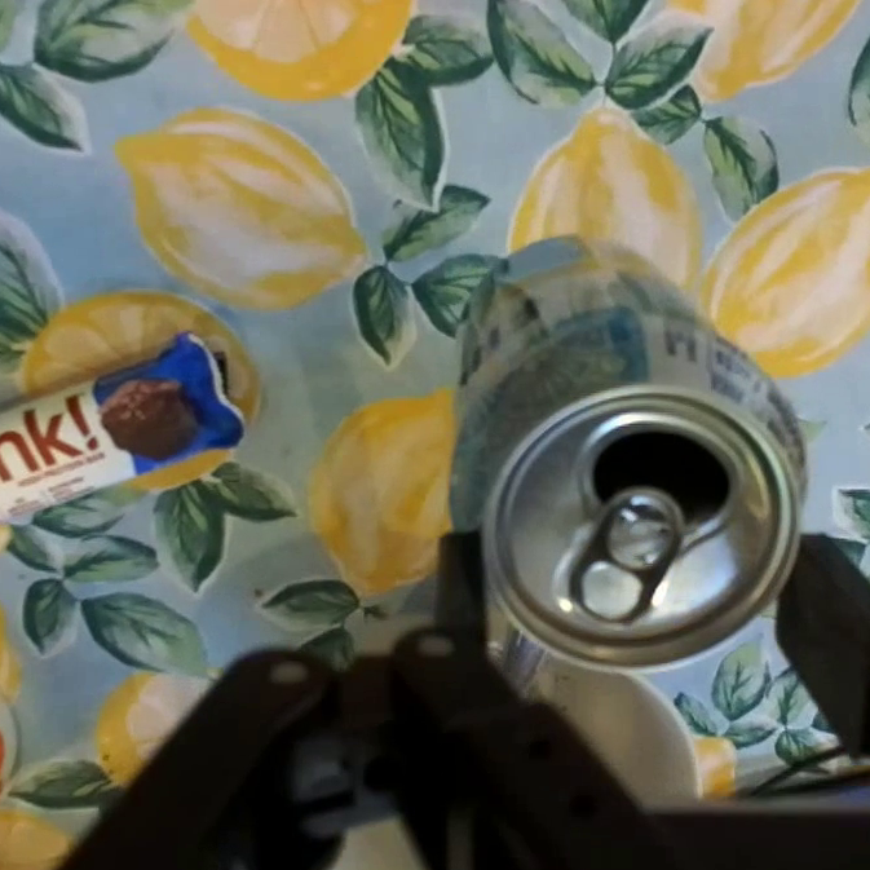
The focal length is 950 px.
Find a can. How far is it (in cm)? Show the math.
Position in the image: (630, 447)
Opposite edges: (457, 445), (804, 465)
Apparent size = √((804 - 457)² + (465 - 445)²) = 348 px
True size ≈ 6.0 cm
Distance = focal length · true size / apparent size = 950 · 6.0 / 348 = 16.4 cm
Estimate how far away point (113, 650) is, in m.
0.379
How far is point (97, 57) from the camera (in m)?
0.298
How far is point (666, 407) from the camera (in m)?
0.154
